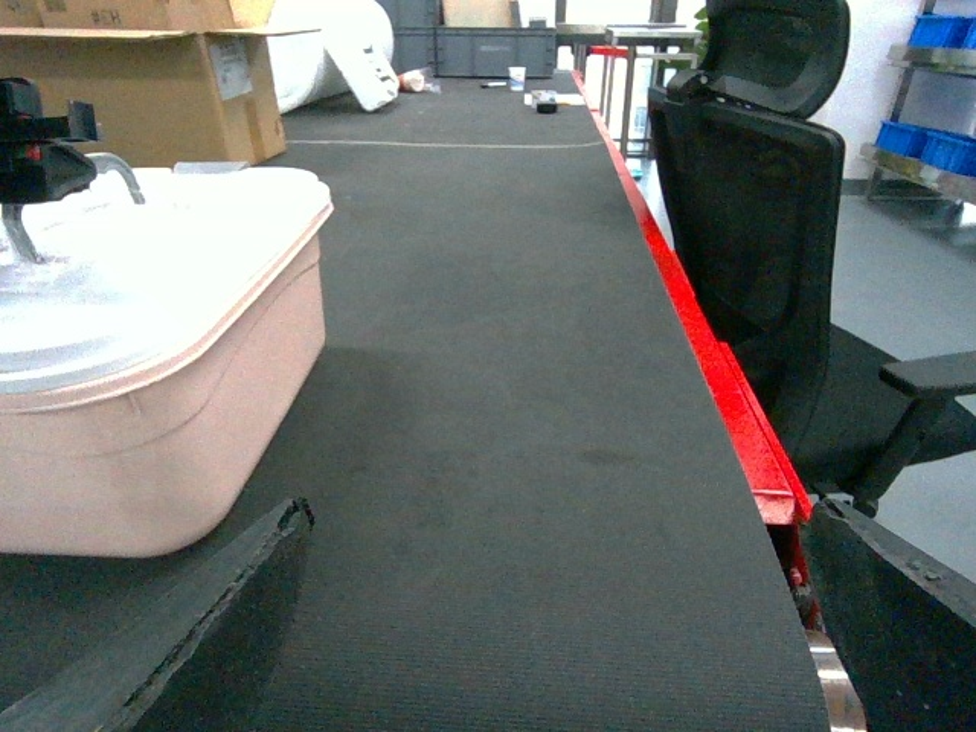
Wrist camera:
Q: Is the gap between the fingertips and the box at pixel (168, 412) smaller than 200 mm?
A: No.
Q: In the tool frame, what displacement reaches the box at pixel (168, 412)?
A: Left 176 mm / down 96 mm / forward 176 mm.
